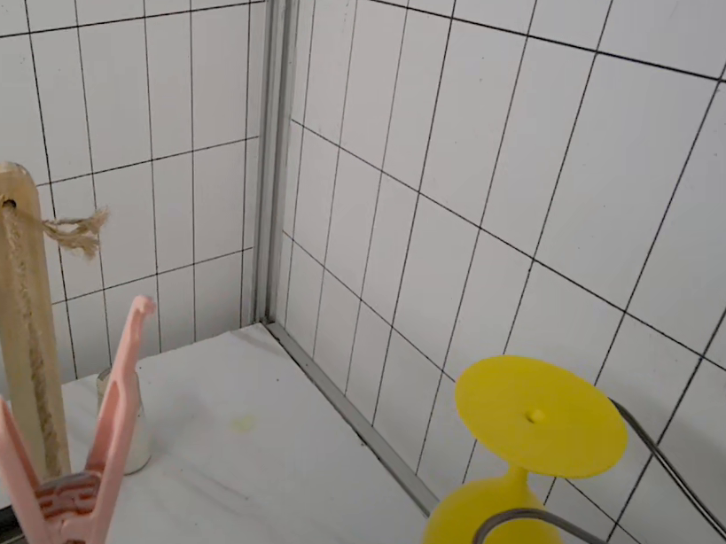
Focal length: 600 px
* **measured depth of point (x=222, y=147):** 79.7 centimetres
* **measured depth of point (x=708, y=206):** 46.3 centimetres
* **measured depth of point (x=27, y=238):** 23.3 centimetres
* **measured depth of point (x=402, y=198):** 68.0 centimetres
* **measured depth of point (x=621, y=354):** 53.3 centimetres
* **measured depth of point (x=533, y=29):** 52.1 centimetres
